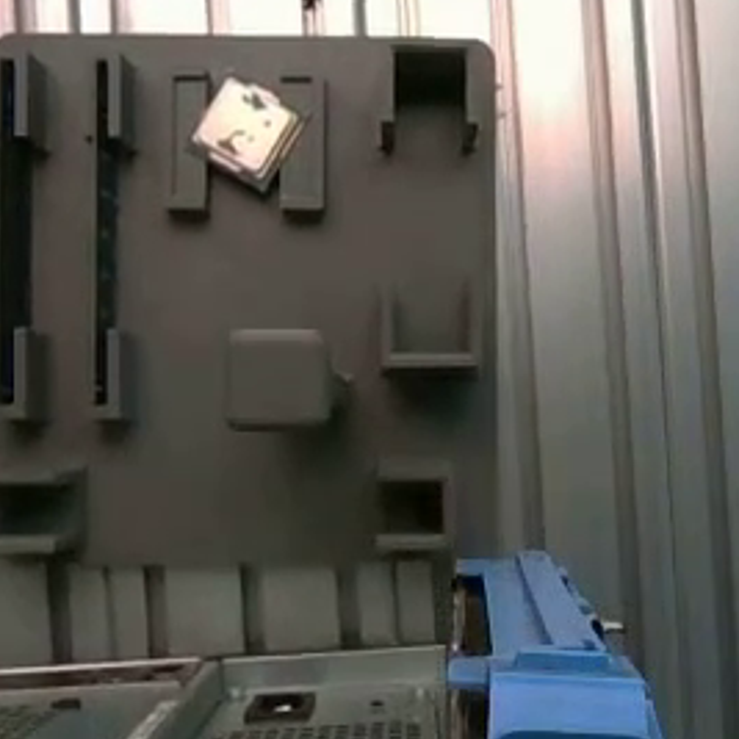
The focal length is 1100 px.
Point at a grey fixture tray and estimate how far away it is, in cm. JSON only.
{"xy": [247, 361], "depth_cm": 31.4}
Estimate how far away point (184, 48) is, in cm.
45.1
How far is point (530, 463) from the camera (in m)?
0.466
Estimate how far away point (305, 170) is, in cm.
44.5
